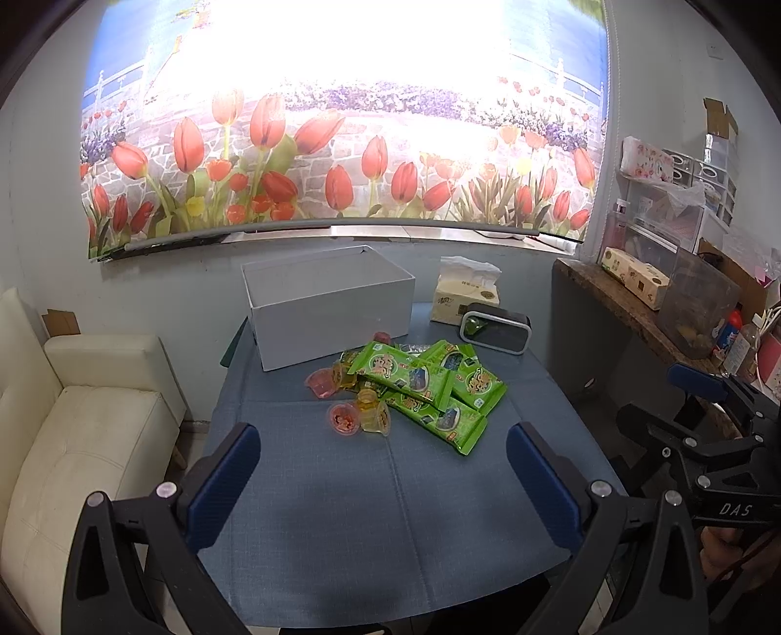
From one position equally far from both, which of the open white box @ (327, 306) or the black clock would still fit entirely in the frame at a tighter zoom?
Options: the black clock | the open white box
the black clock
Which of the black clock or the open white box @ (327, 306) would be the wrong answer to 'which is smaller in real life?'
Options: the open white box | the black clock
the open white box
